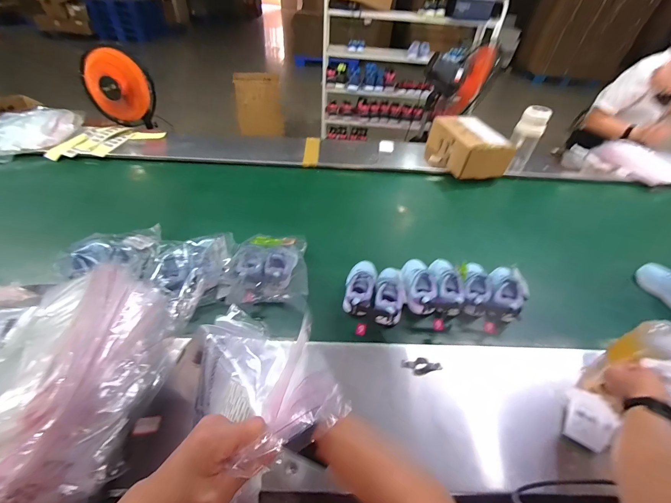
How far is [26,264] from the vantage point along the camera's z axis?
2.793 ft

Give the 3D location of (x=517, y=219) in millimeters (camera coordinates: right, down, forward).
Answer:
(675, -119, 1097)

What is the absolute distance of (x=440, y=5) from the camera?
1.783 metres

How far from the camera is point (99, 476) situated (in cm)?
34.1

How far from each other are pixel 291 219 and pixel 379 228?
377 millimetres

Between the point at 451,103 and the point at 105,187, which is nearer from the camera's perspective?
the point at 105,187

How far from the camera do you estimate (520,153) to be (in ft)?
3.930

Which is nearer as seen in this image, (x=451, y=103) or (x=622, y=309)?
(x=622, y=309)

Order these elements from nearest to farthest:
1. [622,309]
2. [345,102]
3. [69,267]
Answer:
[69,267]
[622,309]
[345,102]

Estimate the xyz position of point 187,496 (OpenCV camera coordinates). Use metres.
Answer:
(-0.116, 0.192, 0.232)

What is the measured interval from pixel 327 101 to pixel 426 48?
0.745 metres

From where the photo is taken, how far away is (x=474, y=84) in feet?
4.974

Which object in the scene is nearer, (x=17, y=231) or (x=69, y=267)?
(x=69, y=267)

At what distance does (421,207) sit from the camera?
1.223 m

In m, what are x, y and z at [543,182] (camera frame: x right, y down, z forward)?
(0.780, -0.260, 1.109)

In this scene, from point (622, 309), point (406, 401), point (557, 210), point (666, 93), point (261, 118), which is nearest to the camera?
point (406, 401)

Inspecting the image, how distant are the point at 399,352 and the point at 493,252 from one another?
0.754 m

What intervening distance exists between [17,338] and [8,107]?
2.085 meters

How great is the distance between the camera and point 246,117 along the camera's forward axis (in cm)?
237.9

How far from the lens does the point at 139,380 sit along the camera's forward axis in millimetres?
406

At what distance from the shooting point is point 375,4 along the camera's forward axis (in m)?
1.849

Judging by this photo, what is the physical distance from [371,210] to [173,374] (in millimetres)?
972

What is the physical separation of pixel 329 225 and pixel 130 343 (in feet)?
3.071
